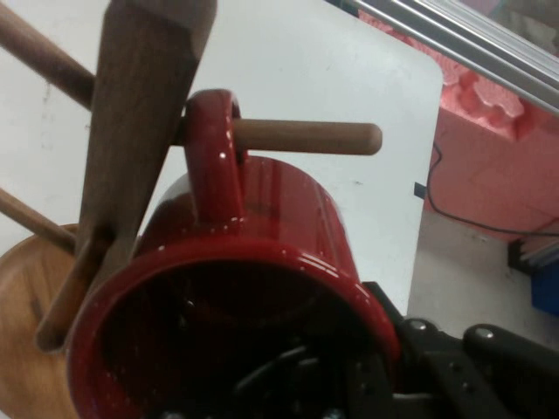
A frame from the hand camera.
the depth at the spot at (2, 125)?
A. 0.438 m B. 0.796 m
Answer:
A.
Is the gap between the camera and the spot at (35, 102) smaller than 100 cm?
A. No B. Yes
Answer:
B.
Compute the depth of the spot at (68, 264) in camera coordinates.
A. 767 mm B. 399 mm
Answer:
B.
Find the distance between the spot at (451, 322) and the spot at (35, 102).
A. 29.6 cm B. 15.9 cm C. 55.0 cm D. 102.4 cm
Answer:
D.
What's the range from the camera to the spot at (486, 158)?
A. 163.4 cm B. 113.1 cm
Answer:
B.
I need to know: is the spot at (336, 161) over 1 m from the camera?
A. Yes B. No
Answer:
B.
